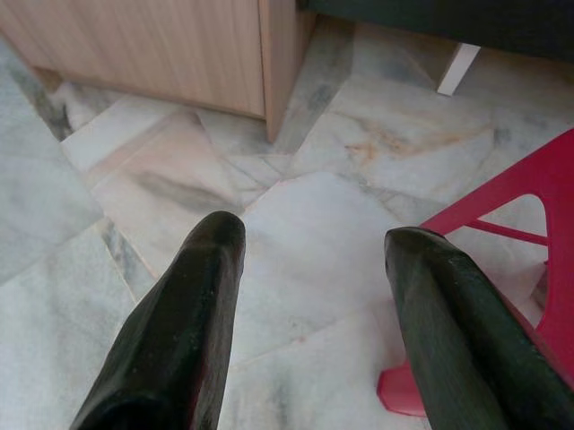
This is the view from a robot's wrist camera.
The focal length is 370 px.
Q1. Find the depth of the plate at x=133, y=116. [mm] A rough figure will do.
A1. No plate in view

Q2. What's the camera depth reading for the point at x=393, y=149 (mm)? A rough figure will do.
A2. Approx. 857 mm

